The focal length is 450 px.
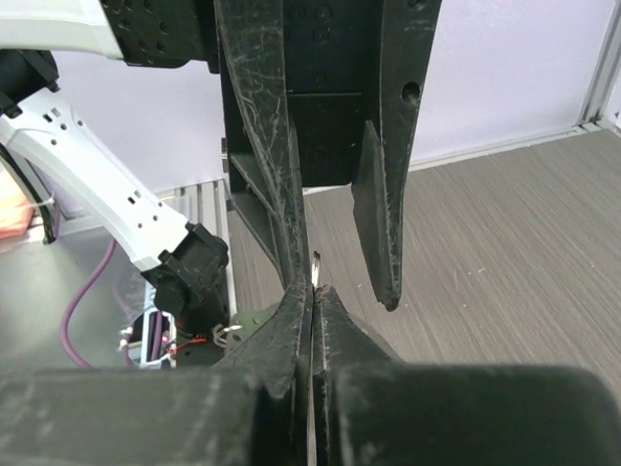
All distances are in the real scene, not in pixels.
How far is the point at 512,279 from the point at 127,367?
0.510 m

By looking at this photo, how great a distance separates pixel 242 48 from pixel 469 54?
71.4cm

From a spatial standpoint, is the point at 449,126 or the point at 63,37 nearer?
the point at 63,37

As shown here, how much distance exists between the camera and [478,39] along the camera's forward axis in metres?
0.745

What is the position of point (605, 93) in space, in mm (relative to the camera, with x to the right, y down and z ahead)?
(554, -261, 831)

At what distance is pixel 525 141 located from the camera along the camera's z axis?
83.1 cm

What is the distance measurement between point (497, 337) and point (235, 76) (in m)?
0.486

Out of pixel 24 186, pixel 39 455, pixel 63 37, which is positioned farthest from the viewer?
pixel 24 186

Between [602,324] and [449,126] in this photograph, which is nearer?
[602,324]

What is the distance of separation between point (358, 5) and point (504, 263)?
527 mm

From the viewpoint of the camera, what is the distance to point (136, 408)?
0.109 ft

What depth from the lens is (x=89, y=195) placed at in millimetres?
448

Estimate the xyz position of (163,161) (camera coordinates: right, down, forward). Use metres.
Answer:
(-0.253, -0.123, 0.793)

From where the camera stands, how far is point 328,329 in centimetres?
10.2

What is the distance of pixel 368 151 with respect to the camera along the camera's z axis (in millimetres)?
177

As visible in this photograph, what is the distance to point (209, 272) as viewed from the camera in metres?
0.507

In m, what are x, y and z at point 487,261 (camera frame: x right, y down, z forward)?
(0.245, 0.039, 0.619)

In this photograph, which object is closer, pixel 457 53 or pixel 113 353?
pixel 113 353

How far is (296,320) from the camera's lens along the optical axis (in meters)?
0.108

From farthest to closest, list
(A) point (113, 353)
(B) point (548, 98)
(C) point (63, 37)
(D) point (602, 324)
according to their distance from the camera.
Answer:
(B) point (548, 98) → (A) point (113, 353) → (D) point (602, 324) → (C) point (63, 37)

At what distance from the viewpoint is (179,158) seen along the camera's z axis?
79.4 centimetres

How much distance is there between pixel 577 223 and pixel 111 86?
2.370ft

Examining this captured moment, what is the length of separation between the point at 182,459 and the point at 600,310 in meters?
0.633
